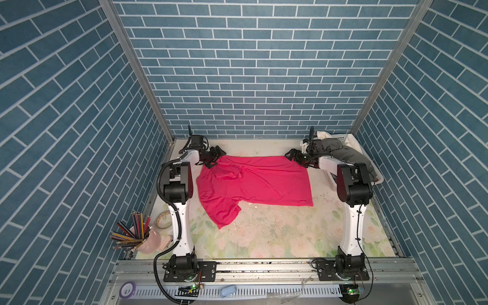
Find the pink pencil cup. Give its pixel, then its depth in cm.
(151, 245), 79.2 cm
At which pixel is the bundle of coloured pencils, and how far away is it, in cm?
(140, 230), 76.1 cm
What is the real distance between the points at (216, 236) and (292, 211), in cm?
38.0
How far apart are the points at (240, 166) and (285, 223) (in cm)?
38.8
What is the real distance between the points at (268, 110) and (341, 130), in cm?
51.3
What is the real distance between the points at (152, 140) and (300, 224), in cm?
90.9
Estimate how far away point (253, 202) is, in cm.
94.2
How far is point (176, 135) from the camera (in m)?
1.254
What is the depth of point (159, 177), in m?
0.548
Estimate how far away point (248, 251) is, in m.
0.805
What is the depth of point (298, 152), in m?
0.991
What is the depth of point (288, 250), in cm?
81.3
